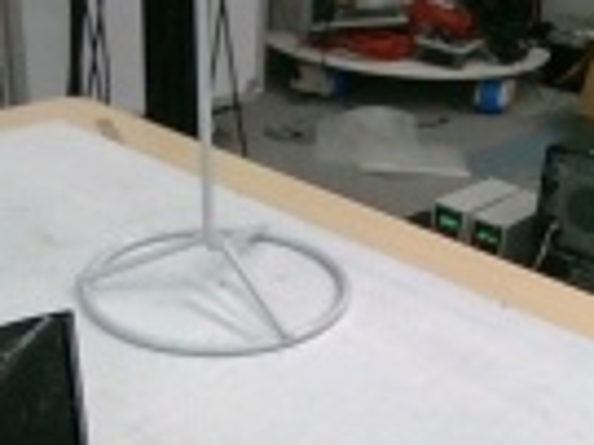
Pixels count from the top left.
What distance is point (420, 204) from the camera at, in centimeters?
Approximately 229.1 centimeters
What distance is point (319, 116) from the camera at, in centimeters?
Approximately 286.0 centimeters
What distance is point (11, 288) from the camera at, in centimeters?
Approximately 49.7 centimeters
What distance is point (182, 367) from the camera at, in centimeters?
Approximately 43.7 centimeters
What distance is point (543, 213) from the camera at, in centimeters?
Approximately 170.7 centimeters
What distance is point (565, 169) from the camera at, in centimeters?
Approximately 165.3 centimeters
